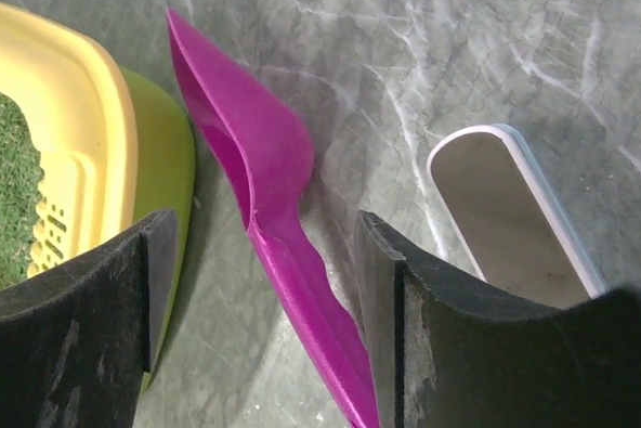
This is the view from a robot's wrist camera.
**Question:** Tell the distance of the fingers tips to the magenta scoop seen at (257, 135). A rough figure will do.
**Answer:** ~6 centimeters

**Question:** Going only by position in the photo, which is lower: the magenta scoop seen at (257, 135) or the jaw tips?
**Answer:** the jaw tips

